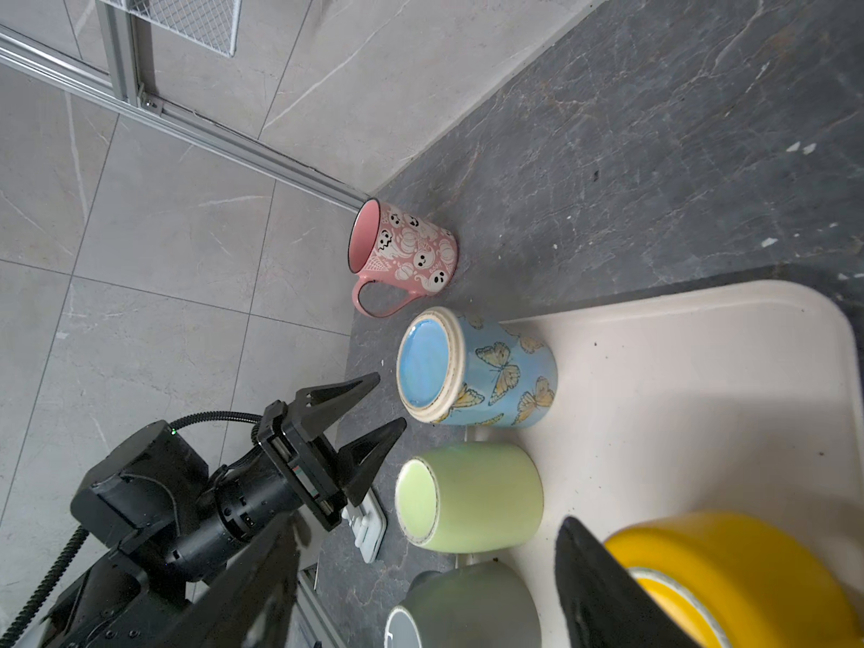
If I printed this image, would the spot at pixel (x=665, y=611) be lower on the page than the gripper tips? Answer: yes
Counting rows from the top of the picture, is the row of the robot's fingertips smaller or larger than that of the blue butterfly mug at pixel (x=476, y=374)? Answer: larger
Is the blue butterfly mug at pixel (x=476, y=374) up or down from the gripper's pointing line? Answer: down
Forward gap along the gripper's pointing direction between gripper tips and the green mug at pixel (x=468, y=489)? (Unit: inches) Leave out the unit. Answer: 5.0
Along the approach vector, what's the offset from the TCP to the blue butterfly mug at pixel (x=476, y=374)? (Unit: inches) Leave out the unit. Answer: 6.0
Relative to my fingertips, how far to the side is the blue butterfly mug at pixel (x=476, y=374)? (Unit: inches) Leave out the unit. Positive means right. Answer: 1.5
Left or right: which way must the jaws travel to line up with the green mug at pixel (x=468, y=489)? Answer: right
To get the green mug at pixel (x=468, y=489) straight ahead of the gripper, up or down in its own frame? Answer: down
